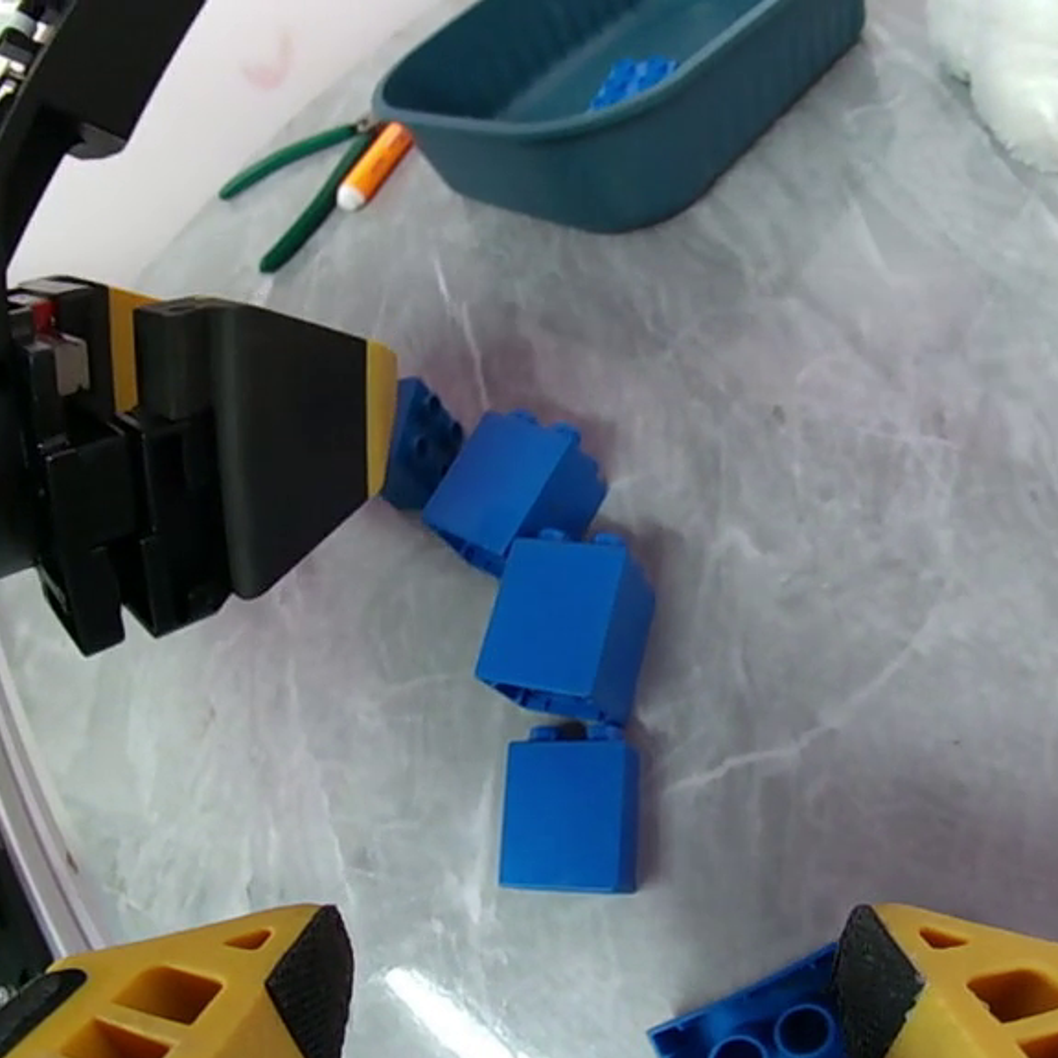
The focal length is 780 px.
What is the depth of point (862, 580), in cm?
19.9
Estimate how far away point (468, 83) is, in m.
0.32
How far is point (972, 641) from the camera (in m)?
0.18
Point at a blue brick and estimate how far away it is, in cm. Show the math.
Location: (569, 808)
Edge pixels: (502, 803), (638, 811)
Apparent size = √((638 − 502)² + (811 − 803)²) = 136 px
Real size ≈ 3.4 cm
Distance = focal length × real size ÷ apparent size = 780 × 3.4 ÷ 136 = 19.5 cm
